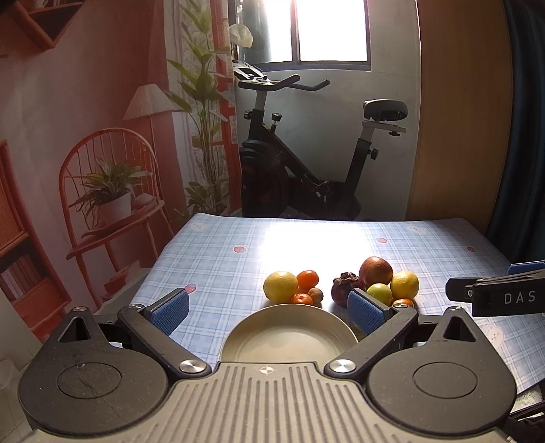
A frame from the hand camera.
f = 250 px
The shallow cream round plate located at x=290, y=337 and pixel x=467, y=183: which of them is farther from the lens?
pixel x=467, y=183
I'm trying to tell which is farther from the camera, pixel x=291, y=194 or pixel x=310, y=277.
pixel x=291, y=194
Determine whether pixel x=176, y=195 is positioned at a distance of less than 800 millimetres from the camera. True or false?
false
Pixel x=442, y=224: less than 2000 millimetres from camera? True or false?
true
